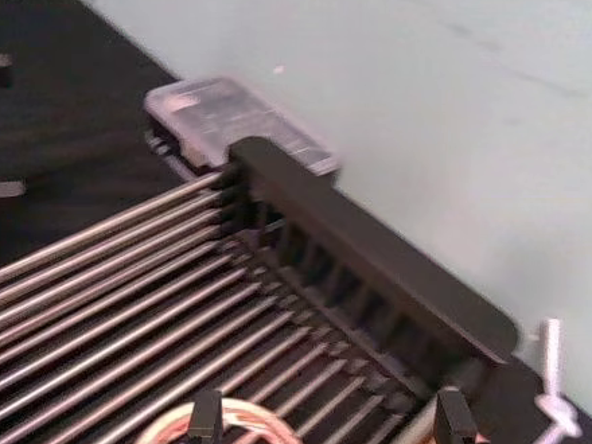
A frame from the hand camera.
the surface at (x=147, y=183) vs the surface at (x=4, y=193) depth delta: 194mm
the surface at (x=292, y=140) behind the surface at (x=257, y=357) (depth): 103mm
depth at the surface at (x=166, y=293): 349mm
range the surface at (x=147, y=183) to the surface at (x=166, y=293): 132mm
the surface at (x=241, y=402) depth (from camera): 284mm
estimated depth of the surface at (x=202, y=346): 321mm
